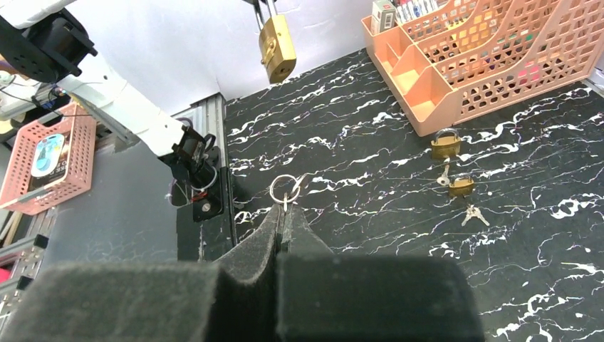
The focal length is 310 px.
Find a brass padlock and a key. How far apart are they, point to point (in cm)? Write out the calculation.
Brass padlock: at (445, 144), depth ≈ 52.6 cm
Key: at (443, 181), depth ≈ 53.1 cm
Offset across the image ≈ 6.3 cm
Depth offset = 53.1 - 52.6 = 0.5 cm
Total distance = √(offset across the image² + depth offset²) = √(6.3² + 0.5²) = 6.3 cm
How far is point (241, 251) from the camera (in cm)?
9.1
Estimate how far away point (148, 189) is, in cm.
75.9
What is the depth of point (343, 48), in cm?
83.5
